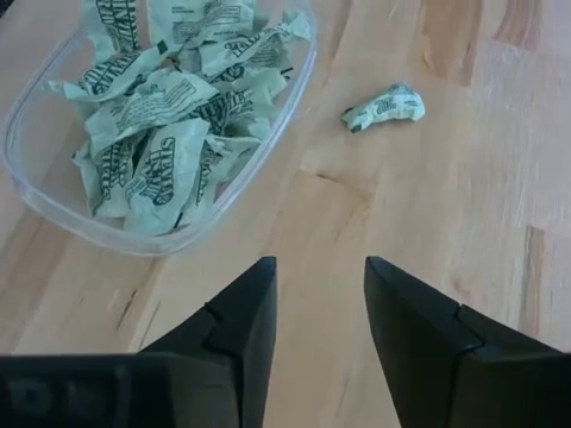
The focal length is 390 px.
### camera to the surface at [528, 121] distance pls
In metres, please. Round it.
Approx. 0.24 metres.

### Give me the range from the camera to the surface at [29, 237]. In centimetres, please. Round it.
Approx. 18 centimetres.

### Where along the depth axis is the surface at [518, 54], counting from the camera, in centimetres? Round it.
Approx. 26 centimetres.

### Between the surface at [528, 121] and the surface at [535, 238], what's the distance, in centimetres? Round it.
Approx. 8 centimetres.

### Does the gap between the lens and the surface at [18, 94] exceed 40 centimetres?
No.

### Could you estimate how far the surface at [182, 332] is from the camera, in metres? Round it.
Approx. 0.07 metres.

